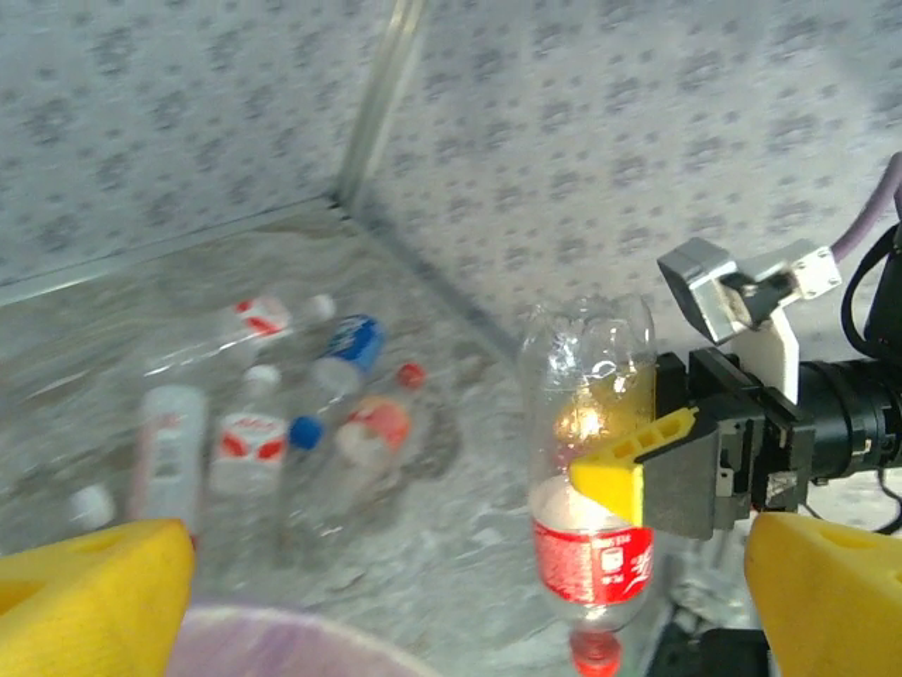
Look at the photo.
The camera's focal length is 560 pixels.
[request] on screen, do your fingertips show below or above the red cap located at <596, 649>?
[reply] above
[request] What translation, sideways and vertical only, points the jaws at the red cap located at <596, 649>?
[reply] 3.0 inches right; 8.8 inches down
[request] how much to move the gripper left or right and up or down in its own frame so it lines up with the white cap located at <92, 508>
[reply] 11.1 inches left; 8.8 inches down
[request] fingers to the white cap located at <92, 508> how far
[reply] 17.2 inches
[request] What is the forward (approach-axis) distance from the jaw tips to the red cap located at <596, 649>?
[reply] 5.5 inches
